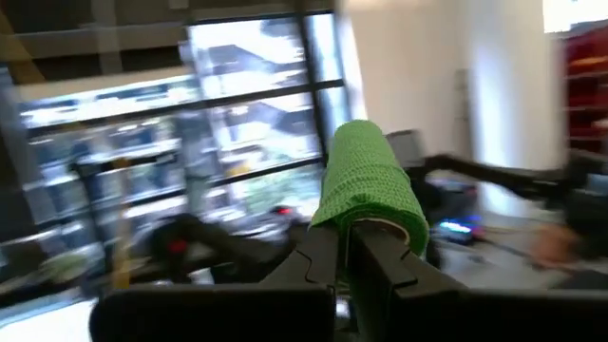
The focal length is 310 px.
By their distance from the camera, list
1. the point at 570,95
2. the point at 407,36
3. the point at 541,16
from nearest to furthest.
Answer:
1. the point at 541,16
2. the point at 570,95
3. the point at 407,36

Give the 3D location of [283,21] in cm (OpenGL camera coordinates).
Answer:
(-24.5, 161.8, -323.5)

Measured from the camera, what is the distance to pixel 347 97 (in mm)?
3478

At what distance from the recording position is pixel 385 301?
62mm

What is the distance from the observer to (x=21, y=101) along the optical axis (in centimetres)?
268.9

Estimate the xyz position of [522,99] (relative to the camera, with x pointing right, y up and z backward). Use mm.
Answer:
(1757, 611, -2478)

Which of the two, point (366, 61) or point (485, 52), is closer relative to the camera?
point (485, 52)

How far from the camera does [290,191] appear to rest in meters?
3.57

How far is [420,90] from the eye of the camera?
3.29 m

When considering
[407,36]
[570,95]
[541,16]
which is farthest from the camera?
[407,36]

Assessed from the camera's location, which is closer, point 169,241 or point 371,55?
point 169,241

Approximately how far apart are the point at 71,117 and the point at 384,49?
123.36 inches

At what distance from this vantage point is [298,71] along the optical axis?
11.045 feet

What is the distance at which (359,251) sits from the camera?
3.19 inches

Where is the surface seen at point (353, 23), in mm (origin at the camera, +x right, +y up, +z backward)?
(491, 1572, -3181)

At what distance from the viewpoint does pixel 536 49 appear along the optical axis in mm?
2326

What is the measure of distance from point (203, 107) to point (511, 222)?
10.395 feet

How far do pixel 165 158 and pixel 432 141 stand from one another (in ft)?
9.32

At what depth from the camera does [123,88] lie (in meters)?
2.93

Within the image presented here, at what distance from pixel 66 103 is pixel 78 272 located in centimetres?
194.8

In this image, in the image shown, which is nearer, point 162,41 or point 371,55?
point 162,41

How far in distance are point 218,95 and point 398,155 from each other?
6.323 feet

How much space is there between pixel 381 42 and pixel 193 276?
10.429ft
